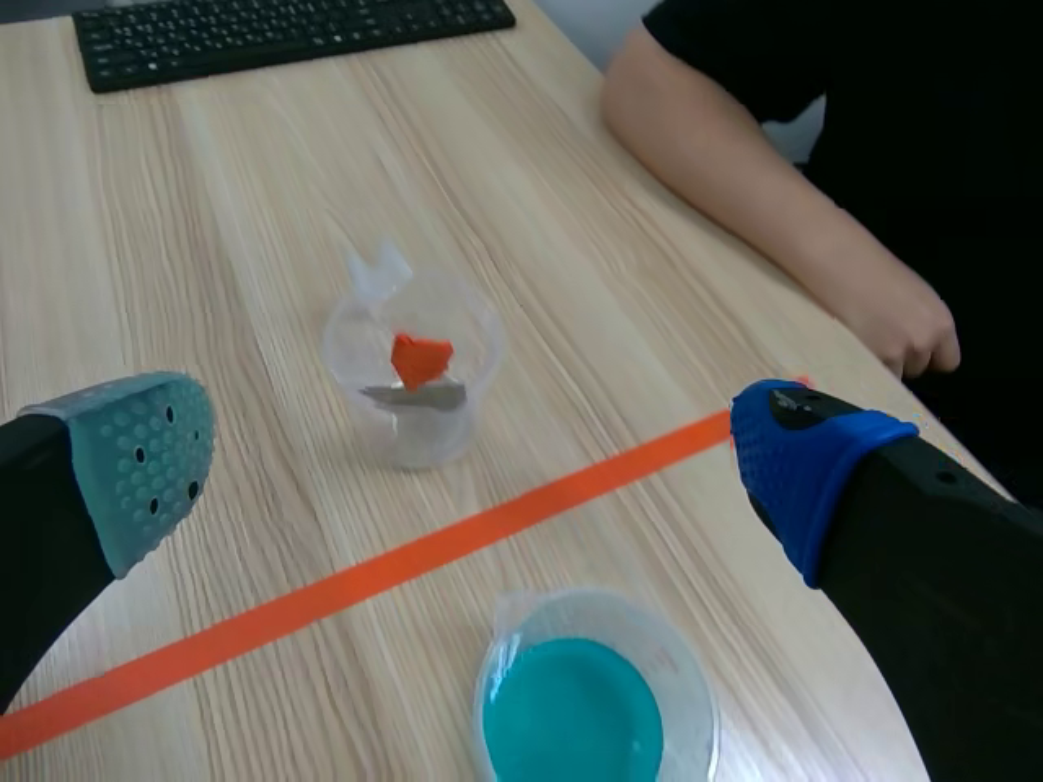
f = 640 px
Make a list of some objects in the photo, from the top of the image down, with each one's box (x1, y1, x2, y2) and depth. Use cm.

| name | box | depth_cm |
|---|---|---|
| clear plastic cup | [323, 248, 505, 469] | 36.3 |
| orange tape strip | [0, 411, 730, 761] | 29.7 |
| cup with teal liquid | [473, 590, 719, 782] | 31.4 |
| clear plastic cup | [473, 590, 720, 782] | 28.5 |

